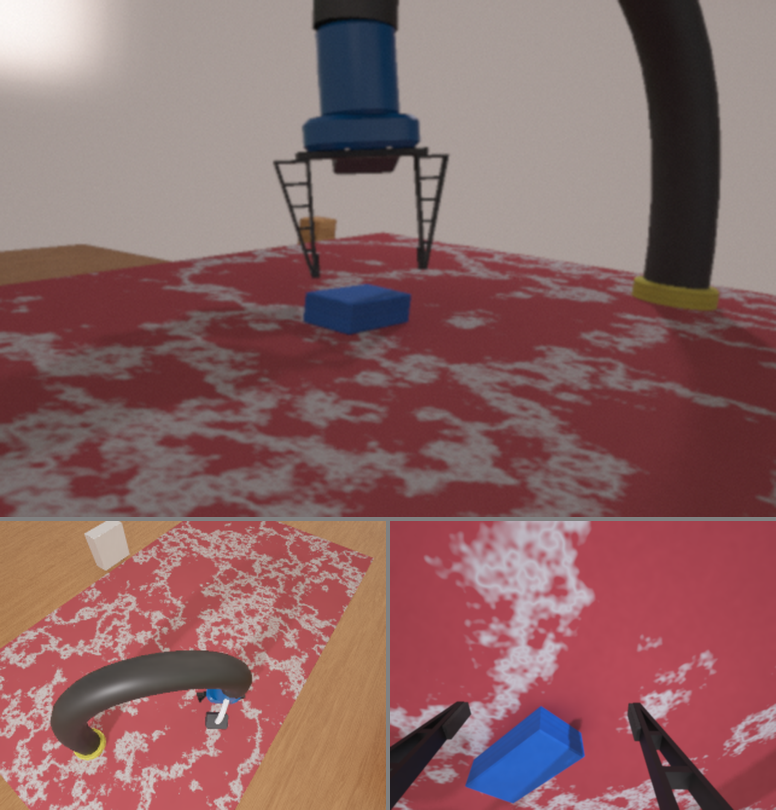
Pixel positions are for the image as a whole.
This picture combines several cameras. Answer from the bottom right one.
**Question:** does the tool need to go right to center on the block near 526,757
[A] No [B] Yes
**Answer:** [A] No

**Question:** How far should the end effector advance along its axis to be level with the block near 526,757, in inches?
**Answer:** 0.3 in

